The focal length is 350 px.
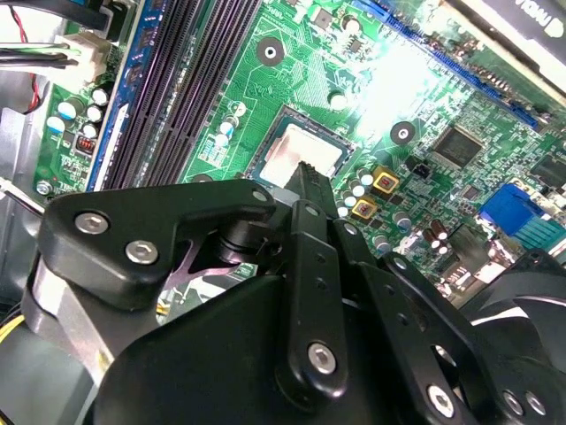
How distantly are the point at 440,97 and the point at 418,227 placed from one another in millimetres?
75

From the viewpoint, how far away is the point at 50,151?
178mm

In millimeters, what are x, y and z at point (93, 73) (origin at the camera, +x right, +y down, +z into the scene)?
(-76, -54, 139)

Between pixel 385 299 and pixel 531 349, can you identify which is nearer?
pixel 385 299

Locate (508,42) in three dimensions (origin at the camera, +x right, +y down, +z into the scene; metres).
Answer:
(0.058, -0.043, 0.088)

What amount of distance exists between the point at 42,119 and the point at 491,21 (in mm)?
193

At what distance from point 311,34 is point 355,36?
0.062ft

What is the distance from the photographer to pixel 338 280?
0.090 meters

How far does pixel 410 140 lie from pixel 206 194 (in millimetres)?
117

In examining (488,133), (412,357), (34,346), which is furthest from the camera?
(34,346)

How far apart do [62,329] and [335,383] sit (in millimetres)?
62

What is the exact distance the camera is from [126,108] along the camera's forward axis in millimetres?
149

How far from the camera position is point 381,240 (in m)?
0.208

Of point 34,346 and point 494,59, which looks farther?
point 34,346

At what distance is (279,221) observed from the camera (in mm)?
120

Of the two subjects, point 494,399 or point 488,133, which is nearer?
point 494,399

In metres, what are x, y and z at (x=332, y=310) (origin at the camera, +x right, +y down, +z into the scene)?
(0.011, 0.022, 0.078)

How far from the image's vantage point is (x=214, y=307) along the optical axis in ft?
0.239

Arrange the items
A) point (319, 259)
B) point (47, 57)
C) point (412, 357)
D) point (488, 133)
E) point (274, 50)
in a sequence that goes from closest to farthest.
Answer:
point (412, 357) → point (319, 259) → point (47, 57) → point (274, 50) → point (488, 133)

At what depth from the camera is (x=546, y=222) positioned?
6.64 inches

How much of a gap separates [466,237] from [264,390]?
0.176 metres

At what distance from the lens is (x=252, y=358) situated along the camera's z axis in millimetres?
66

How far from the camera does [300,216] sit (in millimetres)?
116
